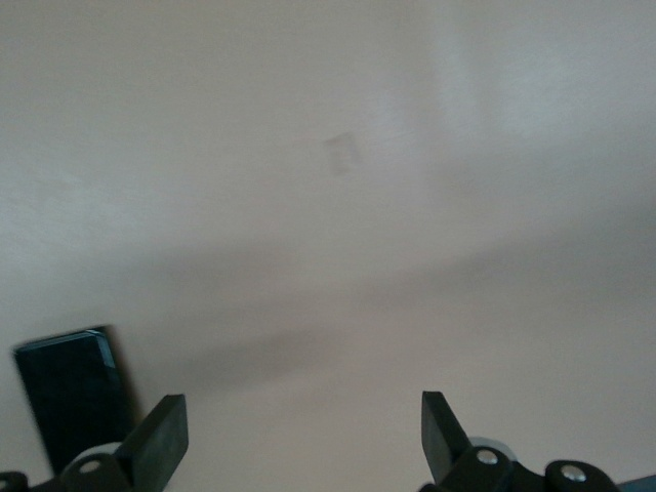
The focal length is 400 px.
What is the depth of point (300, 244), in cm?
31.9
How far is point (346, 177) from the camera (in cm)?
31.3
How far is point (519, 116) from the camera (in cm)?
31.3
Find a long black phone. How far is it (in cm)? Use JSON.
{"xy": [80, 404], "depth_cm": 31.9}
